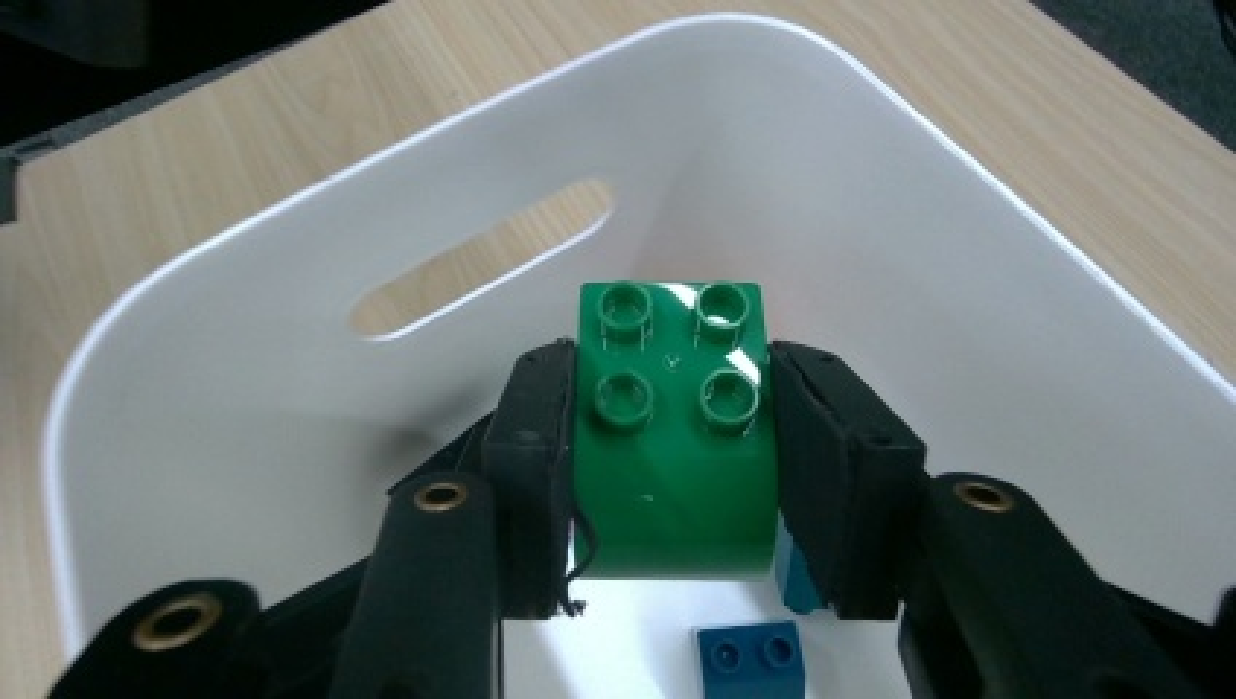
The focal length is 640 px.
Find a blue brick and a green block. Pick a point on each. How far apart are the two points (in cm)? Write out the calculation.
Blue brick: at (747, 653), depth ≈ 19.9 cm
Green block: at (674, 438), depth ≈ 9.2 cm
Offset in the image plane ≈ 9.0 cm
Depth offset = 19.9 - 9.2 = 10.7 cm
Distance = √(offset in the image plane² + depth offset²) = √(9.0² + 10.7²) = 14.0 cm
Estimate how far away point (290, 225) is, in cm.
13.5
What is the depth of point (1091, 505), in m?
0.143
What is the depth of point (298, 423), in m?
0.179
